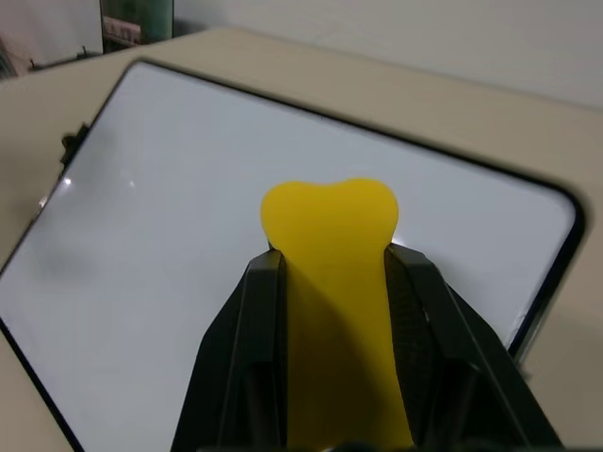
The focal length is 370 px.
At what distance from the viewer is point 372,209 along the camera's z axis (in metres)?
0.100

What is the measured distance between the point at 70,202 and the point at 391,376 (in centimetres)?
23.6

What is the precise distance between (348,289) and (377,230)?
0.057ft

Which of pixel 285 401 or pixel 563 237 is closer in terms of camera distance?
pixel 285 401

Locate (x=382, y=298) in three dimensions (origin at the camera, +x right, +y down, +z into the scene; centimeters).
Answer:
(2.1, 1.8, 9.2)

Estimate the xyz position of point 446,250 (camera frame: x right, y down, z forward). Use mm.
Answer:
(52, 9, 129)

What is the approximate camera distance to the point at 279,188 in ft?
0.340

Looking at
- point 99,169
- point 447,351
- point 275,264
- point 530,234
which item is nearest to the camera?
point 447,351

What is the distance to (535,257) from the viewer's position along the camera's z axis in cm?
11.8

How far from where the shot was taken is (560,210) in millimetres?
120

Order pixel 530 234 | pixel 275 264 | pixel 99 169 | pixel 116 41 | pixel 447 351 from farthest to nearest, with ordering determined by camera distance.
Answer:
pixel 116 41
pixel 99 169
pixel 530 234
pixel 275 264
pixel 447 351

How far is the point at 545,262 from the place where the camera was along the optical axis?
0.117 meters

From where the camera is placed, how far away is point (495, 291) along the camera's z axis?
4.69 inches

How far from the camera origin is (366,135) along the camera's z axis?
0.159 meters

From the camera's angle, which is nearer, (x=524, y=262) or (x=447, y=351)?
(x=447, y=351)

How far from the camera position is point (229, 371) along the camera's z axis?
2.44 inches

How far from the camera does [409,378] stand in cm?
7.7

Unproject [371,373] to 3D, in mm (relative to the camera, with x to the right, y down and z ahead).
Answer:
(18, 36, 90)

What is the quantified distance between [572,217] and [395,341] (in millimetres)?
79

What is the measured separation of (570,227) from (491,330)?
0.246 ft

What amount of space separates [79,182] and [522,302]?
10.06 inches

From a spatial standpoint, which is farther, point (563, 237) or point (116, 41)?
point (116, 41)

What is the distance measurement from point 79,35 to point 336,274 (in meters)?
1.106
